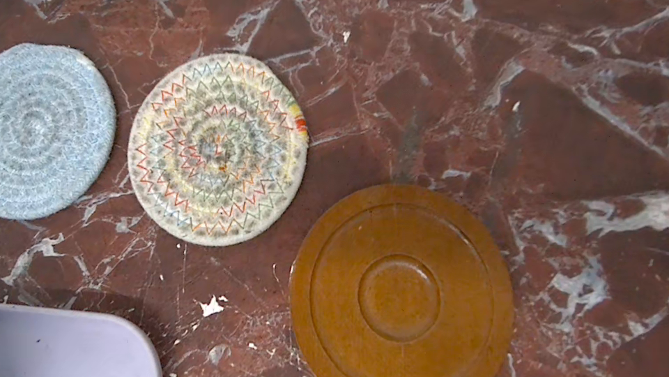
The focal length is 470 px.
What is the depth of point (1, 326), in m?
0.269
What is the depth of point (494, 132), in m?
0.257
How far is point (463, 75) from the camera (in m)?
0.266
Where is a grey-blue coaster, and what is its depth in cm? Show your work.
Position in the image: (34, 129)
Endpoints: (23, 219), (45, 45)
Apparent span = √((45 − 23)² + (219 − 45)²) = 175 px
Real span ≈ 10.5 cm
Distance from the camera = focal length × real span ÷ apparent span = 470 × 10.5 ÷ 175 = 28.2 cm
